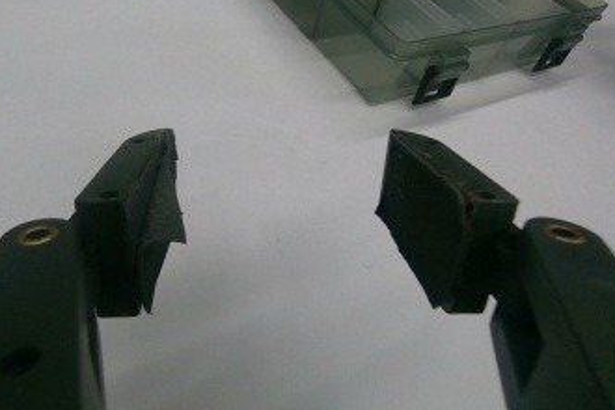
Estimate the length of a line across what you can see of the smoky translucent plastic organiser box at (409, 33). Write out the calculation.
True span ≈ 18.2 cm
Endpoints: (306, 33), (582, 33)
Span in the image = 582 - 306 = 276 px
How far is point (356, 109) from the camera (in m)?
0.22
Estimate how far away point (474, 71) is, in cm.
25.3
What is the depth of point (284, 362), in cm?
13.6
